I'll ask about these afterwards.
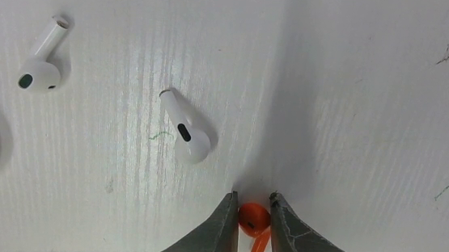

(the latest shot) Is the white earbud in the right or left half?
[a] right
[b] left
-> [b]
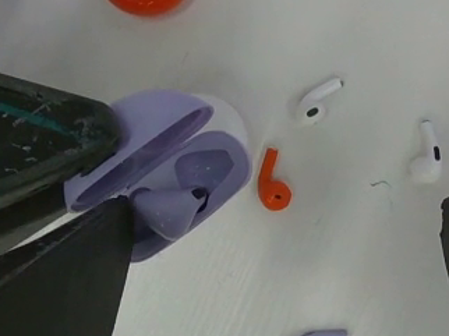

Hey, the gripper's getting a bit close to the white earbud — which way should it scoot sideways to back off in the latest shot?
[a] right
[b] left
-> [b]
